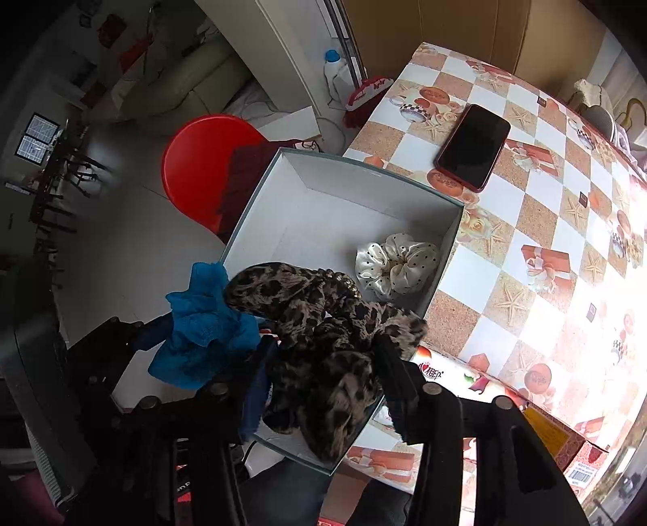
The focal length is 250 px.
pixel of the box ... column 364, row 194
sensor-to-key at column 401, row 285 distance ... not found
